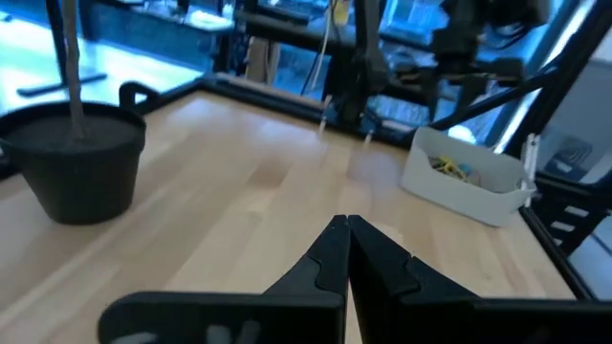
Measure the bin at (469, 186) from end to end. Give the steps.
Actual span: about 19.3 cm
Edge pixels: (407, 158), (529, 200)
Span in the image = sqrt((529 - 407)^2 + (200 - 158)^2) = 129 px
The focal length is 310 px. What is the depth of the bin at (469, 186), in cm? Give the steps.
Distance from the camera = focal length * actual span / span in the image = 310 * 19.3 / 129 = 46.4 cm
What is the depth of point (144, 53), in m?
3.424
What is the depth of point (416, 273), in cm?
6.5
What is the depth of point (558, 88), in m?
0.570
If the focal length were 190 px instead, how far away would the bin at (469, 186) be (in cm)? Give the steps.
Distance from the camera = focal length * actual span / span in the image = 190 * 19.3 / 129 = 28.4 cm
